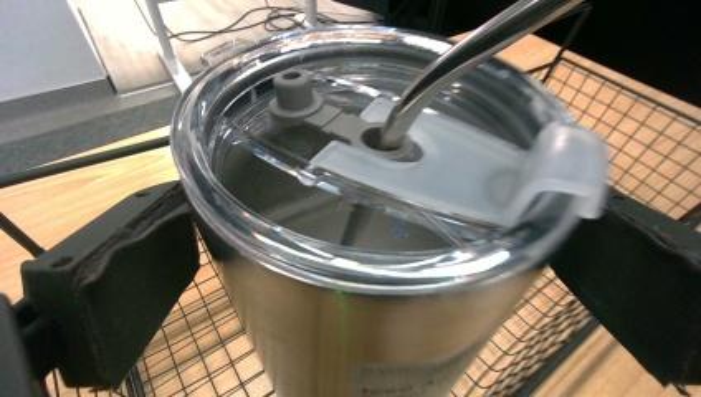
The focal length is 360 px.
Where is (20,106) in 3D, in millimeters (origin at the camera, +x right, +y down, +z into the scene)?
(-1243, -345, 1347)

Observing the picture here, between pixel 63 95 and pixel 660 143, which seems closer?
pixel 660 143

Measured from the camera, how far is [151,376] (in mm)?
194

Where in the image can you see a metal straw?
(463,57)

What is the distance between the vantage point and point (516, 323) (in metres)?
0.219

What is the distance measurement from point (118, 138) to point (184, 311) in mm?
1356

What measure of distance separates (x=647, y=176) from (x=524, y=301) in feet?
0.652

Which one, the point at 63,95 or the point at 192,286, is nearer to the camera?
the point at 192,286

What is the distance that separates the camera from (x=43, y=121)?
135.7cm

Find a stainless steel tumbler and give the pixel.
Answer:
[364, 280]

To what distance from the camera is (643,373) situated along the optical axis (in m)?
0.202

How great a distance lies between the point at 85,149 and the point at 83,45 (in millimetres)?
435

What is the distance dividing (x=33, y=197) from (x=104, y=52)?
1.876 metres

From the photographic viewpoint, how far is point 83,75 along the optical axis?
4.670 feet

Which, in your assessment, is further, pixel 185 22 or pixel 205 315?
pixel 185 22

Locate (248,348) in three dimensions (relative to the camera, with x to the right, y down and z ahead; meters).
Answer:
(-0.057, 0.086, 0.203)

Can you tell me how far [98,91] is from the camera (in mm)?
1467

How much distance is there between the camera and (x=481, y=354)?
207 mm

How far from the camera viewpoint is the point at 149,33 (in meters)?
1.870
